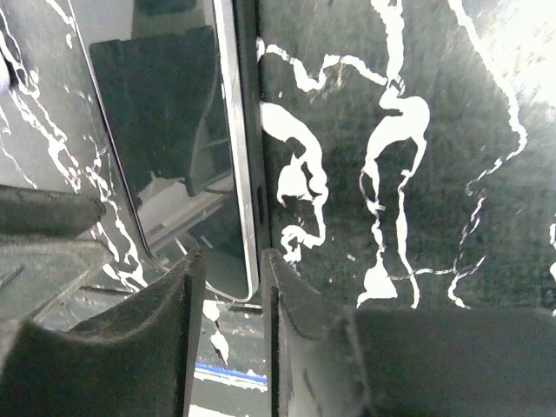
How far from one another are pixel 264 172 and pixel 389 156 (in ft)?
0.172

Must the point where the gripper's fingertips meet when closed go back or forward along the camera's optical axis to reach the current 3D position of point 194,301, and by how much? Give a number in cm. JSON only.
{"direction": "back", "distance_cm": 3.7}

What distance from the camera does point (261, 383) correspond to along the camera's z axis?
258 mm

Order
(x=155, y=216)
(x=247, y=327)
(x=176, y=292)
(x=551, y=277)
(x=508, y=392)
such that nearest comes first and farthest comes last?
1. (x=508, y=392)
2. (x=176, y=292)
3. (x=551, y=277)
4. (x=155, y=216)
5. (x=247, y=327)

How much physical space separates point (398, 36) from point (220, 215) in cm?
10.2

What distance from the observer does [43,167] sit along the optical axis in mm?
215

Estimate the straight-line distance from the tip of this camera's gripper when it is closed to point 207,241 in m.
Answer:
0.043

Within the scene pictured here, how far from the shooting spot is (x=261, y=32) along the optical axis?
0.134 metres

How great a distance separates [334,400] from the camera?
0.042 metres

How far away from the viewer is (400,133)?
0.449ft

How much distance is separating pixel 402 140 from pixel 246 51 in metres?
0.064

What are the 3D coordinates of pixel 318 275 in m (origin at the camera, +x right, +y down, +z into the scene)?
(0.019, 0.033, 0.186)

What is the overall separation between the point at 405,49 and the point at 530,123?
0.045 meters

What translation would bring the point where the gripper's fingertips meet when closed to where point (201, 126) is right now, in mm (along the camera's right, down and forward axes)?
(-13, -53, 5)

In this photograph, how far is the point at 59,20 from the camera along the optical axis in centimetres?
15.9

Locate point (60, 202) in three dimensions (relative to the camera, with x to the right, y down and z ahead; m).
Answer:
(-0.111, -0.003, 0.184)

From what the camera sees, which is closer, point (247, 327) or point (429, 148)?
point (429, 148)

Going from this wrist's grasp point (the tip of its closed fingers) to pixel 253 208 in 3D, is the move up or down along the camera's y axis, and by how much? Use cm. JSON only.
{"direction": "up", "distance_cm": 1.9}

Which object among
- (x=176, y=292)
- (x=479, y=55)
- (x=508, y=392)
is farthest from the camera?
(x=479, y=55)

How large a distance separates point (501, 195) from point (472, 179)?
0.038 feet

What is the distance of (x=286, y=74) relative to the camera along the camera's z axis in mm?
139

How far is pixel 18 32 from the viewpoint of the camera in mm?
170

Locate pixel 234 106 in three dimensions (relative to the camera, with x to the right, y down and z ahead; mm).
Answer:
(-17, -39, 144)

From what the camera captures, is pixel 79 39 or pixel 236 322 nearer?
pixel 79 39

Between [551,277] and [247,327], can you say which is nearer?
[551,277]

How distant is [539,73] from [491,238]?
60 millimetres

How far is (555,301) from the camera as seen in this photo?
151mm
